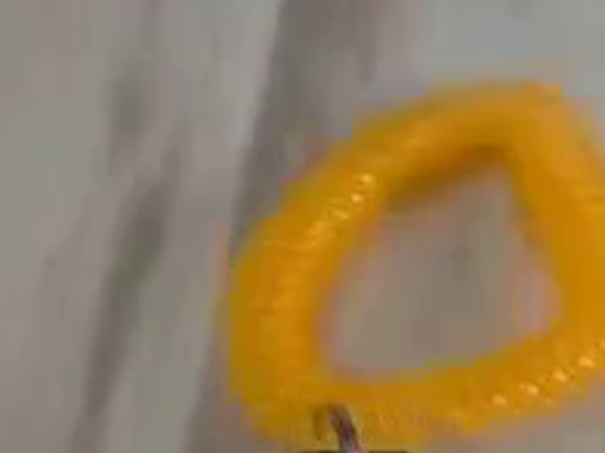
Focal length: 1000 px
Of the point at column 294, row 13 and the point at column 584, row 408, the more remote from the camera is the point at column 294, row 13.
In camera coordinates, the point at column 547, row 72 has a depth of 5.0 inches.
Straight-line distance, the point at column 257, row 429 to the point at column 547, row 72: 2.2 inches.
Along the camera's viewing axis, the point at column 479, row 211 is 4.8 inches out.
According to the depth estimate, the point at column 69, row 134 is 5.0 inches from the camera.
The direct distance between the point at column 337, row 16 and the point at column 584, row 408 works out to 2.3 inches.
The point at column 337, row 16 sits 5.2 inches from the camera.
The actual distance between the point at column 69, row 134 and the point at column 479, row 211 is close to 2.0 inches.
